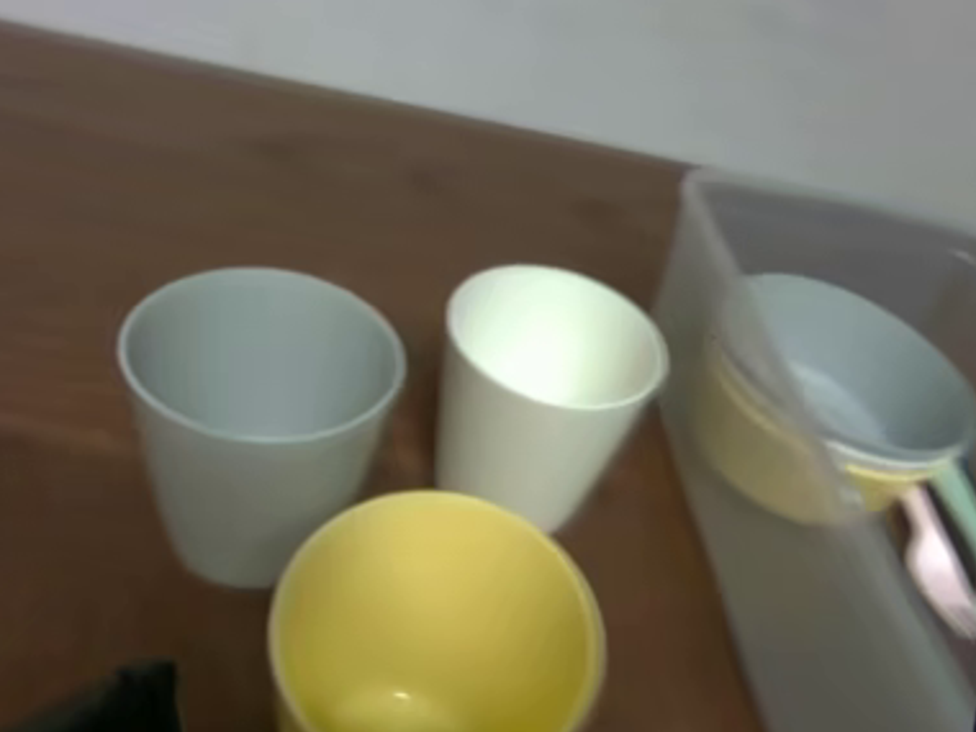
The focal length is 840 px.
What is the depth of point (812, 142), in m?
0.624
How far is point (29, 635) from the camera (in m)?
0.247
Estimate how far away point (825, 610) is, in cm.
26.6
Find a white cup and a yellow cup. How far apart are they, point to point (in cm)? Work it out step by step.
White cup: pixel (553, 360), depth ≈ 32.9 cm
Yellow cup: pixel (435, 630), depth ≈ 24.2 cm
Gap across the image ≈ 8.9 cm
Depth gap = 32.9 - 24.2 = 8.7 cm
Total distance = sqrt(gap across the image^2 + depth gap^2) = sqrt(8.9^2 + 8.7^2) = 12.4 cm
